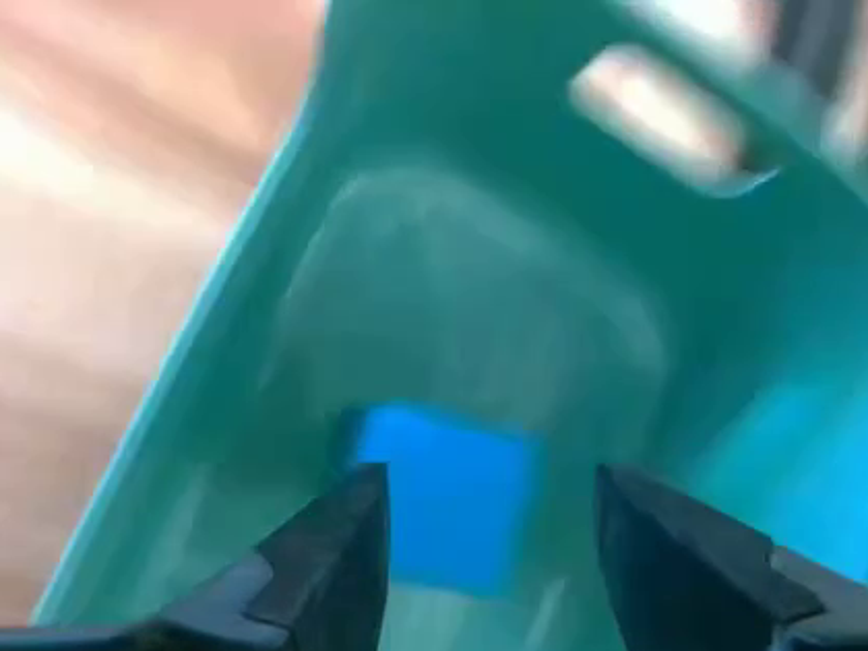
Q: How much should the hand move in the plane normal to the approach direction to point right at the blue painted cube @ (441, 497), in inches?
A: left 0.4 in, down 1.1 in
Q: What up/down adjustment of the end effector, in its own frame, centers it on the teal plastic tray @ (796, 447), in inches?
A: down 0.9 in
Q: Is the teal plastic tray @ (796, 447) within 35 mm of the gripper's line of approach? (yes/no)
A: no
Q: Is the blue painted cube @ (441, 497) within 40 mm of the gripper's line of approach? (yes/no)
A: yes
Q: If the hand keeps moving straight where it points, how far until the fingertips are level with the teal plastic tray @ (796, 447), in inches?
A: 2.4 in
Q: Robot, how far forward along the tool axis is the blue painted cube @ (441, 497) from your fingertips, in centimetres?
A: 4.2 cm
